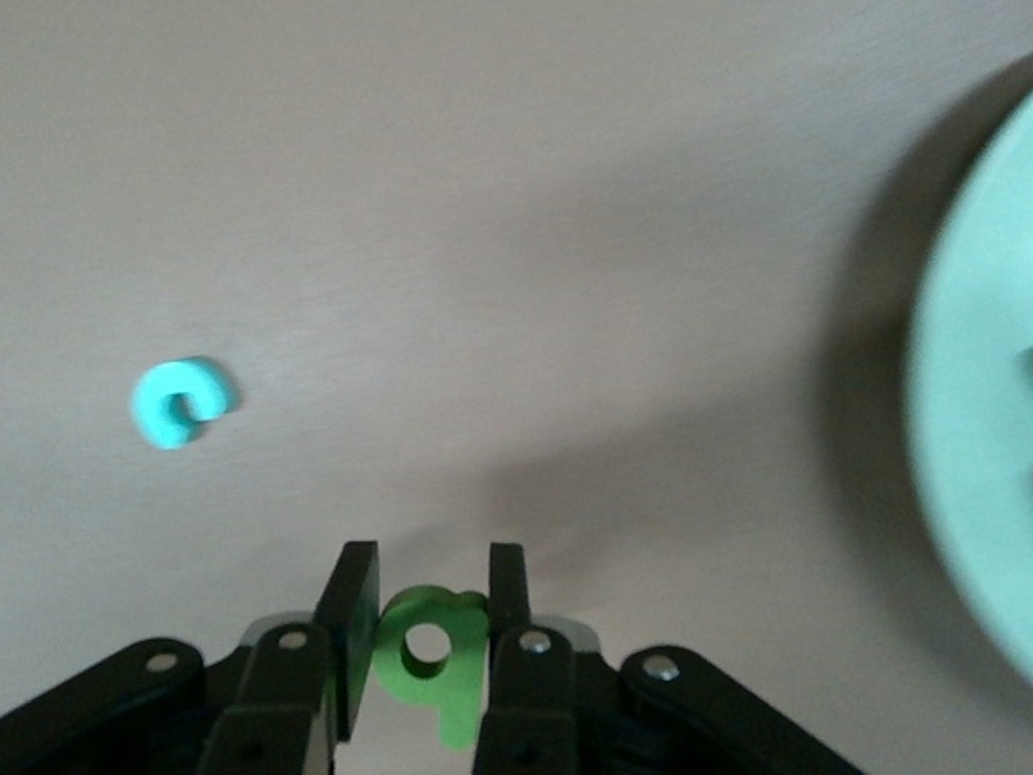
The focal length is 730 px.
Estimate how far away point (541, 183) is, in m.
0.20
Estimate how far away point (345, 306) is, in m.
0.20
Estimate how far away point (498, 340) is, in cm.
20.1
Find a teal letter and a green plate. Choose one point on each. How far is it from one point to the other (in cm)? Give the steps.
Teal letter: pixel (174, 404), depth: about 20.6 cm
Green plate: pixel (981, 438), depth: about 18.3 cm
Gap across the image: about 21.3 cm
Depth gap = 20.6 - 18.3 = 2.3 cm
Total distance = sqrt(gap across the image^2 + depth gap^2) = sqrt(21.3^2 + 2.3^2) = 21.4 cm
